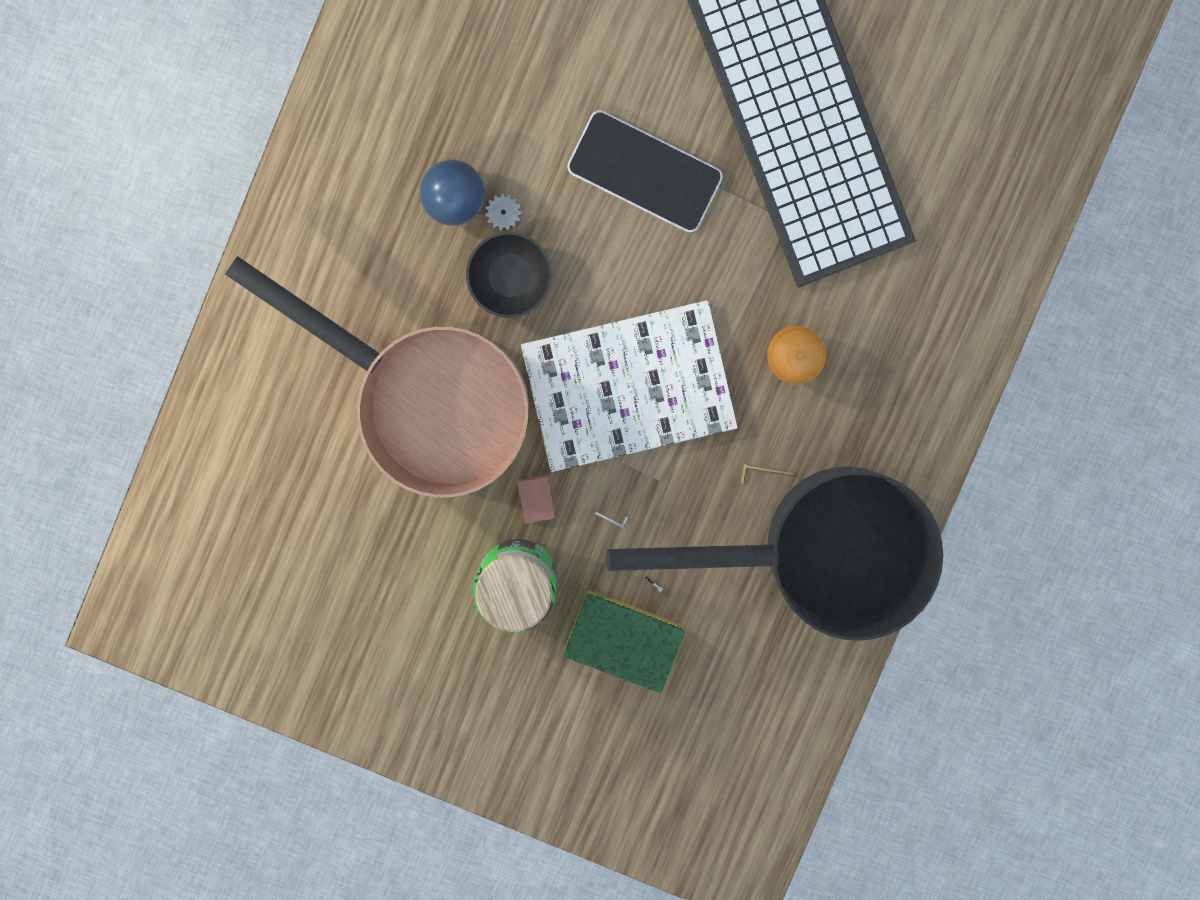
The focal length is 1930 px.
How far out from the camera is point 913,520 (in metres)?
2.016

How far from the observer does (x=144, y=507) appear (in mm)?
2017

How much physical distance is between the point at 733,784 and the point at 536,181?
2.184 feet

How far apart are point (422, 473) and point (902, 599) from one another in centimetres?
51.7

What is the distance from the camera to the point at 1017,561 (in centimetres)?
279.9

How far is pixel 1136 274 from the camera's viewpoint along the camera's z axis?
9.086 feet

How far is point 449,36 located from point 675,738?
768 mm

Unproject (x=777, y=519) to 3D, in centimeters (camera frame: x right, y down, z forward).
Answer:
(18.1, 7.1, 196.7)

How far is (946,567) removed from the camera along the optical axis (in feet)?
9.185

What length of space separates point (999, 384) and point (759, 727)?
1.439 feet

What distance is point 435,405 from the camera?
200.4 centimetres

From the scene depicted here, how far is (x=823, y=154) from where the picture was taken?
197.6cm

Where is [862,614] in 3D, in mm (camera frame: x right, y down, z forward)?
(275, 172, 2023)

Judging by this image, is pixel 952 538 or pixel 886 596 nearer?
pixel 886 596

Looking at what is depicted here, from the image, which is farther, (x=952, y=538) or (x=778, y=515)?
(x=952, y=538)

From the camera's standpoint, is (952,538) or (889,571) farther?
(952,538)

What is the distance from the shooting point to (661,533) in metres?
2.021
